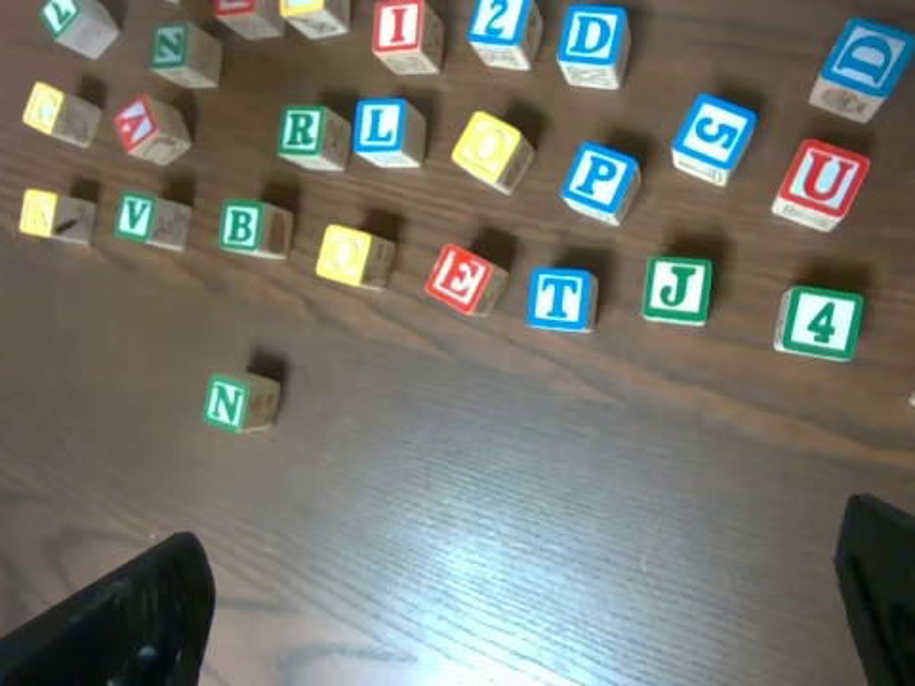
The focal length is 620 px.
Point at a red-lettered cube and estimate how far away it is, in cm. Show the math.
Pixel: (467, 279)
Opposite edges: (435, 267), (497, 298)
Span in pixels = √((497 - 435)² + (298 - 267)²) = 69 px
True span ≈ 3.7 cm
Depth = focal length · true span / span in pixels = 620 · 3.7 / 69 = 33.2 cm
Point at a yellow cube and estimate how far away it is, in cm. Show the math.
Pixel: (353, 254)
Opposite edges: (320, 249), (390, 267)
Span in pixels = √((390 - 320)² + (267 - 249)²) = 72 px
True span ≈ 4.1 cm
Depth = focal length · true span / span in pixels = 620 · 4.1 / 72 = 35.3 cm
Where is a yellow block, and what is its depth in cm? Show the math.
Pixel: (490, 140)
Opposite edges: (471, 171), (500, 122)
Span in pixels = √((500 - 471)² + (171 - 122)²) = 57 px
True span ≈ 3.0 cm
Depth = focal length · true span / span in pixels = 620 · 3.0 / 57 = 32.6 cm
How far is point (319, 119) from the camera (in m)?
0.36
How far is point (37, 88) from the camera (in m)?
0.42
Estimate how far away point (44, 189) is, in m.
0.46
